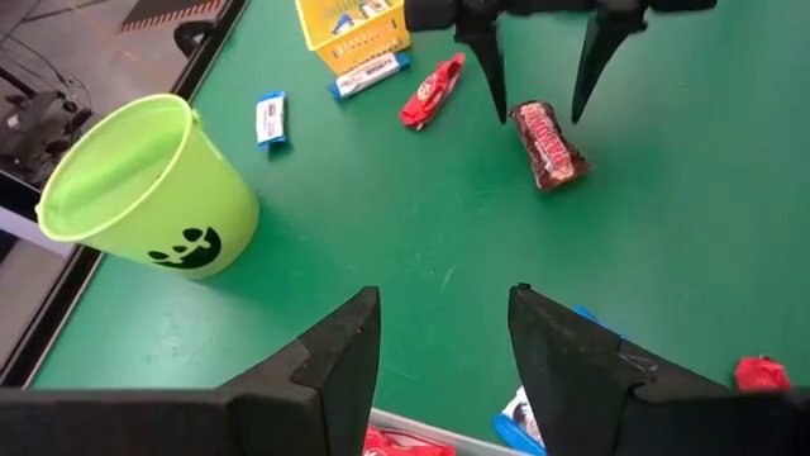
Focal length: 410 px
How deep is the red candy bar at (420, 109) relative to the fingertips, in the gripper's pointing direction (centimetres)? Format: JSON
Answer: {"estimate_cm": 31.2}
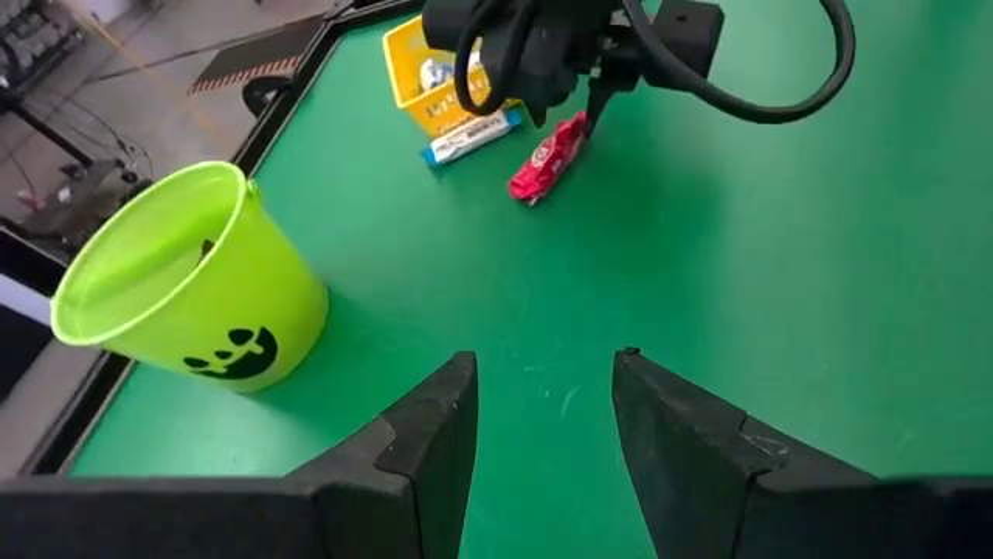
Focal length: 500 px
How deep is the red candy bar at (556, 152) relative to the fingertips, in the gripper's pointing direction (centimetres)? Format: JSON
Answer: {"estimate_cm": 29.7}
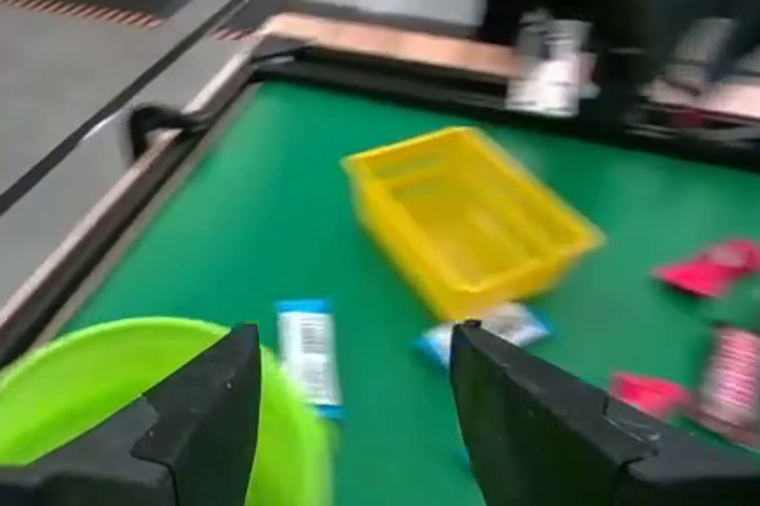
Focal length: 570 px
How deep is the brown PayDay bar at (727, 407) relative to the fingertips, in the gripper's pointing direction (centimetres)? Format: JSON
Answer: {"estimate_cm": 18.8}
